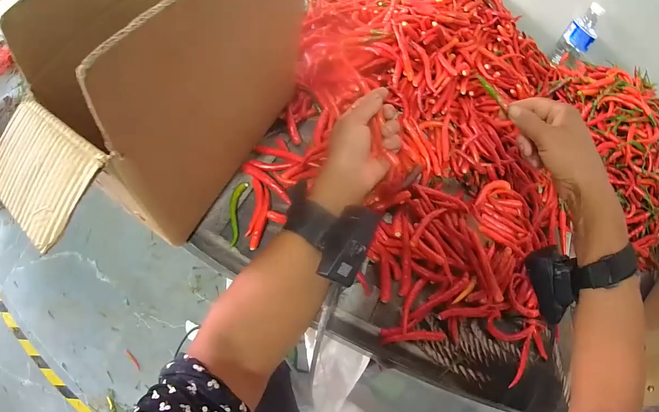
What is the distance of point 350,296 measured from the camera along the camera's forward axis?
35.2 cm

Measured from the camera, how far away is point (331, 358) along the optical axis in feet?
1.250

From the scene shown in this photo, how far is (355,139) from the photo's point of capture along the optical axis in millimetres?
337

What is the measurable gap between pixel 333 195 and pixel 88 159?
229 millimetres

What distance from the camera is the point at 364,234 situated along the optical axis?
0.300 meters

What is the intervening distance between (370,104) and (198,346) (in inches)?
11.62

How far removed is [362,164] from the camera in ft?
1.115

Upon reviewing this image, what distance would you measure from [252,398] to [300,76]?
0.400 metres

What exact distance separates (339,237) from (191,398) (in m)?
0.186

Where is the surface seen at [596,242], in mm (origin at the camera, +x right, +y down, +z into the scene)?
(222, 35, 217)

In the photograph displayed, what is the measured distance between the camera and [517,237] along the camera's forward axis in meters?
0.393

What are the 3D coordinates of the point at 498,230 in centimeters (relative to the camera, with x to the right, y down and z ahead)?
(21.7, 3.3, 39.7)

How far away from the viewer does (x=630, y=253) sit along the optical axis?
0.194 meters

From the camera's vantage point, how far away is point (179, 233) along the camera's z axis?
0.326 metres

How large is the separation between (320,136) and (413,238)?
0.166 m

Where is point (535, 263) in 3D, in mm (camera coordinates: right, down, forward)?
(181, 53, 255)

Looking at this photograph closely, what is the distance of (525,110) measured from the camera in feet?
0.883

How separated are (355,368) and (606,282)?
0.299 metres
